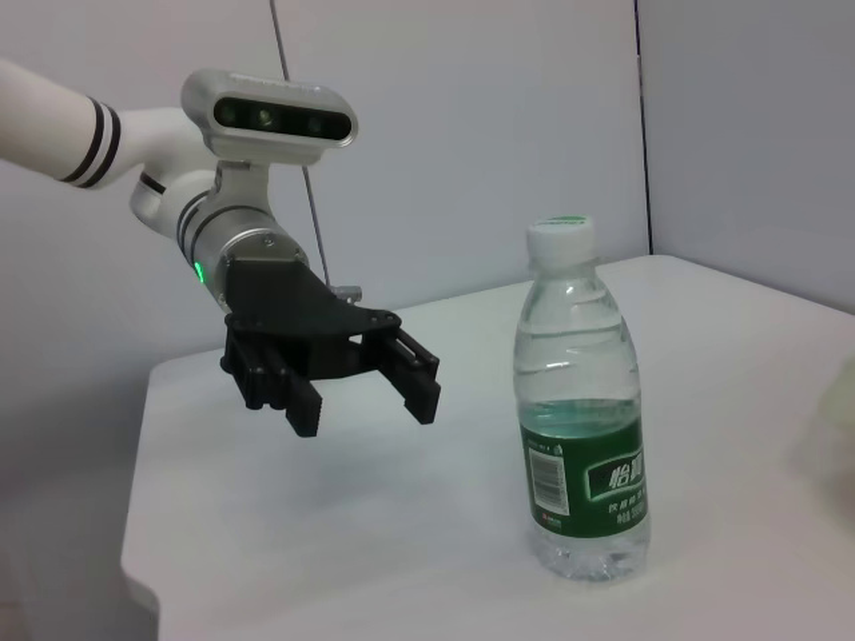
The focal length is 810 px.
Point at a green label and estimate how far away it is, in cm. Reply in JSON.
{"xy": [585, 481], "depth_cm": 38.2}
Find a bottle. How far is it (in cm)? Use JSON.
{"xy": [577, 387], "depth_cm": 37.3}
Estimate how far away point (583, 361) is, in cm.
37.2
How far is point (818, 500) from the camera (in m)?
0.447
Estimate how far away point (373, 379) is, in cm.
71.4
